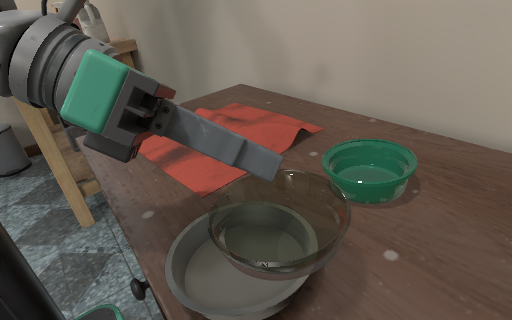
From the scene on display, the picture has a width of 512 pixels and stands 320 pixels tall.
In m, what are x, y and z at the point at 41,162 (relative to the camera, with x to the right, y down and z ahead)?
(-1.789, 0.021, 2.654)

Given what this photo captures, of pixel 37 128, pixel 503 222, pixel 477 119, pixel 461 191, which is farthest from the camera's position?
pixel 37 128

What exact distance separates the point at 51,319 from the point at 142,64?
1.228 m

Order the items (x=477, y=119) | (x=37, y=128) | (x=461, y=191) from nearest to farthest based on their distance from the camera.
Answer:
(x=461, y=191)
(x=477, y=119)
(x=37, y=128)

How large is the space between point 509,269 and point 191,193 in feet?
1.077

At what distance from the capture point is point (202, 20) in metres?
0.928

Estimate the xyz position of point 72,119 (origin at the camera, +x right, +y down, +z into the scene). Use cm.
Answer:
(-11.4, -2.5, 19.8)

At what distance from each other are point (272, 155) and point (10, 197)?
258.6cm

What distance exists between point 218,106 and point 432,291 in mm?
559

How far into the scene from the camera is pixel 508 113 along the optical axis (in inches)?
15.29

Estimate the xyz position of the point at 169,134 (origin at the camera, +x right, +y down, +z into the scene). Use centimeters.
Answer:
(-6.7, -2.0, 24.5)

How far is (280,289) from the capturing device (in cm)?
26.1

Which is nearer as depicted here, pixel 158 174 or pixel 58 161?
pixel 158 174

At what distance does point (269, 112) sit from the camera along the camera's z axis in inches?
24.58

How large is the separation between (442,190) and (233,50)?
65.8cm

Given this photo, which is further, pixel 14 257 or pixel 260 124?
pixel 14 257

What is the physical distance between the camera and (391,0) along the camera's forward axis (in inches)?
17.81

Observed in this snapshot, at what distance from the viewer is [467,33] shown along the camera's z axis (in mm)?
391

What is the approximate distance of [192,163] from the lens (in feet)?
1.582

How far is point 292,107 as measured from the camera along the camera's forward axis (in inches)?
24.97

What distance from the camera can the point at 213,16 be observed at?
0.869m

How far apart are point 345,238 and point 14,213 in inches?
92.31
